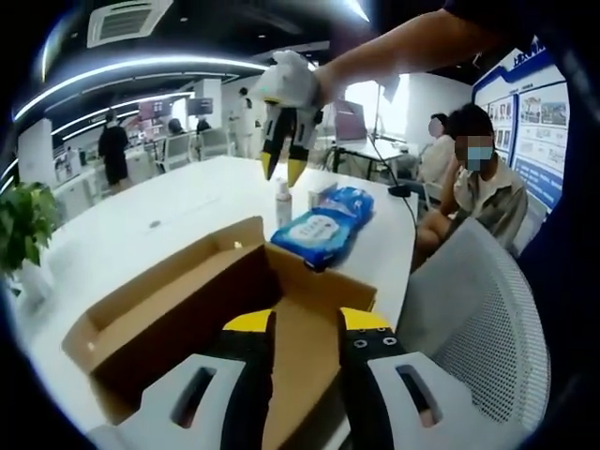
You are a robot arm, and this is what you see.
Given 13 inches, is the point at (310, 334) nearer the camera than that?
yes

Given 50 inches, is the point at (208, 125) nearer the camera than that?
no

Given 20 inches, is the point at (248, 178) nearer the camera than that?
no

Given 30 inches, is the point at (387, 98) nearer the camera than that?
no

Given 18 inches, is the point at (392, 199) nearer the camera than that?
no

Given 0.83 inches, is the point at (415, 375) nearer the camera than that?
no

